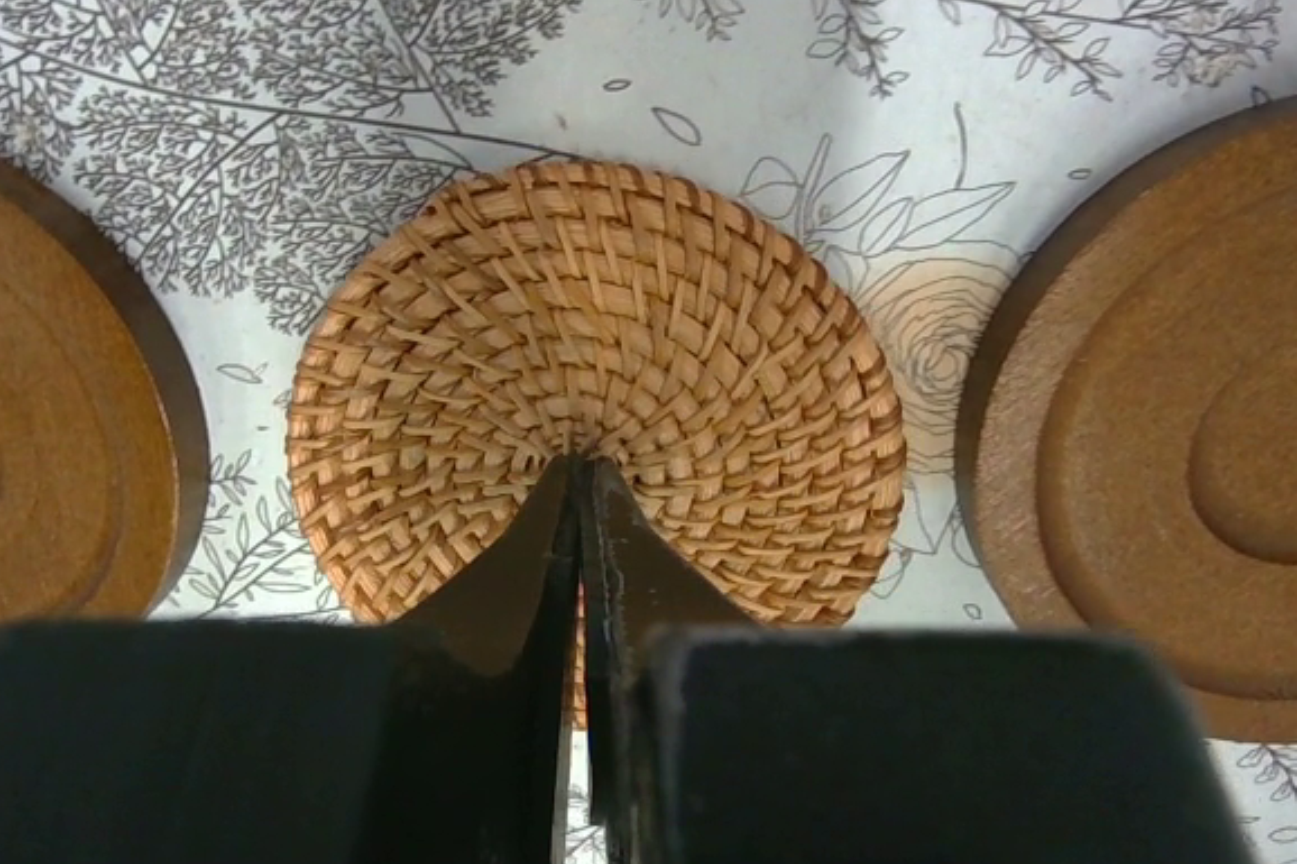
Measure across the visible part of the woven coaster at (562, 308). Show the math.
Physical size ~ 10.1 cm
Edges: (295, 391), (894, 394)
Apparent size = sqrt((894 - 295)**2 + (394 - 391)**2) = 599 px
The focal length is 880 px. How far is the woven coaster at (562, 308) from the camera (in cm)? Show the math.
Distance from the camera = focal length * physical size / apparent size = 880 * 10.1 / 599 = 14.8 cm
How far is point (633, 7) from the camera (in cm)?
13.3
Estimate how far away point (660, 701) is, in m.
0.034
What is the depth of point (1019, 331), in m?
0.133
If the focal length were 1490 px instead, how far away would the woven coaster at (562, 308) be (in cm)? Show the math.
Distance from the camera = focal length * physical size / apparent size = 1490 * 10.1 / 599 = 25.1 cm
